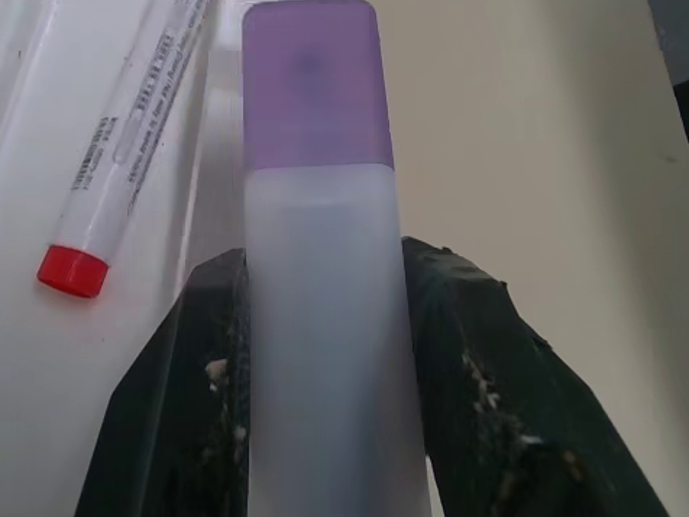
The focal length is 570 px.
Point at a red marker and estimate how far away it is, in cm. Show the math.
Pixel: (119, 155)
Edge pixels: (125, 66), (177, 87)
Size in the image = √((177 - 125)² + (87 - 66)²) = 56 px
Actual size ≈ 1.3 cm
Depth = focal length · actual size / size in the image = 570 · 1.3 / 56 = 13.2 cm
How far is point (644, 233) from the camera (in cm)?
17.0
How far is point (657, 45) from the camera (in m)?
0.21
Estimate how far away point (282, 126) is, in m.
0.10
